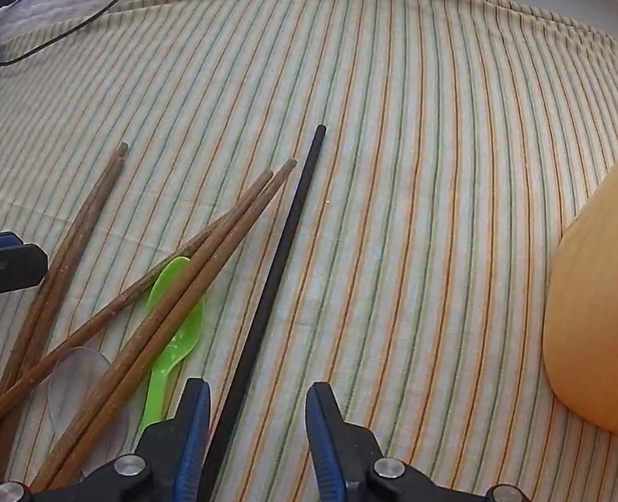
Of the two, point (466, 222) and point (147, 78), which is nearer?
point (466, 222)

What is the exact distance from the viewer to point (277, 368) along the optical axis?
143mm

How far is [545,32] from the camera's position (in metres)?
0.222

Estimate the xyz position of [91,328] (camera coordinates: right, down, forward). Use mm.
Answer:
(-87, 31, 144)

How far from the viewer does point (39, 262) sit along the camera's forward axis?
5.79 inches

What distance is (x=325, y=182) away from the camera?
6.86 inches

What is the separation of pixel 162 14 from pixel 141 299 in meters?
0.213

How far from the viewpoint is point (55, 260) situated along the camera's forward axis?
16.0cm

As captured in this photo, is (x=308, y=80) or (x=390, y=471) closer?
(x=390, y=471)

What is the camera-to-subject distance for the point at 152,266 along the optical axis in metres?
0.161

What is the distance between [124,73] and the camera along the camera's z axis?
215 mm

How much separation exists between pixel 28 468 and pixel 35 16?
39.8 cm

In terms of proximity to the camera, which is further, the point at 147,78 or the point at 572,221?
the point at 147,78

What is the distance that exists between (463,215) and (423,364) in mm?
66

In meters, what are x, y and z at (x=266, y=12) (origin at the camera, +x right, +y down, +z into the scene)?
(-0.023, -0.158, 0.231)

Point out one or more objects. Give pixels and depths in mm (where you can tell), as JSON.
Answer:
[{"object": "black chopstick", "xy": [268, 288], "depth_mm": 154}, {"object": "striped cloth", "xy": [413, 156], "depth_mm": 179}, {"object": "green plastic spoon", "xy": [189, 336], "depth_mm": 144}, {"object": "clear spoon", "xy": [75, 385]}]

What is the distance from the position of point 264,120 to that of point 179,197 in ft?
0.186

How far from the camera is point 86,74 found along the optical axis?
0.219m
